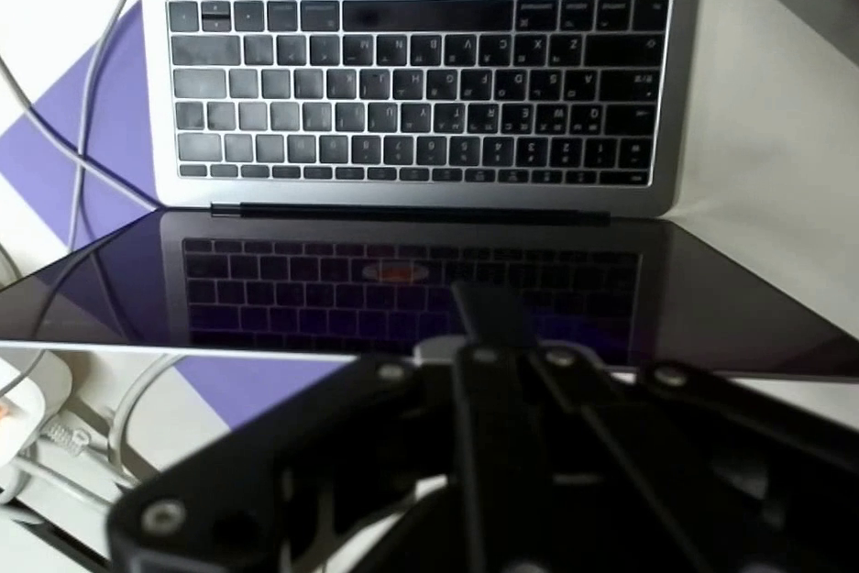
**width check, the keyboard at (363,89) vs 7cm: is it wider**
Yep

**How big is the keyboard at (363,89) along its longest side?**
27.5cm

